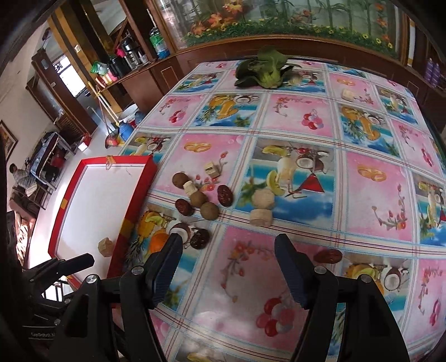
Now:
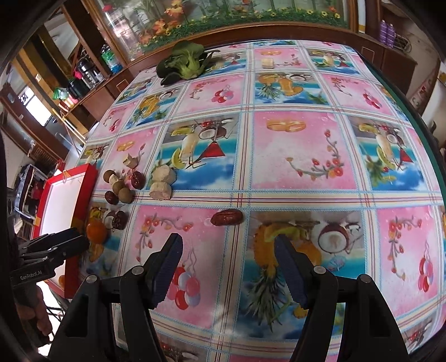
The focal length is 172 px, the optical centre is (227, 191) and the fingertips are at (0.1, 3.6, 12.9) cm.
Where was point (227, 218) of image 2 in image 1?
[333, 259]
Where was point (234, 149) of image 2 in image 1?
[332, 187]
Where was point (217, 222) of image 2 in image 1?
[323, 260]
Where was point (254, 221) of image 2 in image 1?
[347, 261]
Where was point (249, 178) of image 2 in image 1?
[346, 221]
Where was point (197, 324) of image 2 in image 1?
[283, 349]
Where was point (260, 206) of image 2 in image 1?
[352, 248]
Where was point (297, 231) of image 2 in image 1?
[373, 272]
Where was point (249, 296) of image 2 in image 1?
[334, 323]
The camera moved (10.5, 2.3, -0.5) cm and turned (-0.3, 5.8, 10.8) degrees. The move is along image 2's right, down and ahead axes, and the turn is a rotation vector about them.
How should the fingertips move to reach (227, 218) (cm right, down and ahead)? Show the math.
In image 1: (333, 259)
Lens distortion: too large to triangulate
Depth ≈ 16.1 cm
Right of the camera = (x - centre x) · depth / focal length = (227 - 227) · 16.1 / 172 = 0.0 cm
Down from the camera = (y - centre y) · depth / focal length = (218 - 191) · 16.1 / 172 = 2.5 cm
Offset = (right, down, depth) - fingertips = (0.0, 2.5, 16.1) - (0.1, 3.6, 12.9) = (-0.1, -1.1, 3.2) cm
Would closing now pinch that exact spot? no
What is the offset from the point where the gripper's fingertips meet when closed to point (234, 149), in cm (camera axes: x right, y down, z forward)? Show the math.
In image 1: (332, 187)
Lens distortion: too large to triangulate
Depth ≈ 21.1 cm
Right of the camera ≈ 0.8 cm
Down from the camera ≈ -5.3 cm
Offset = (right, down, depth) - fingertips = (0.8, -5.3, 21.1) - (0.1, 3.6, 12.9) = (0.7, -8.9, 8.2) cm
Would closing now pinch that exact spot? no
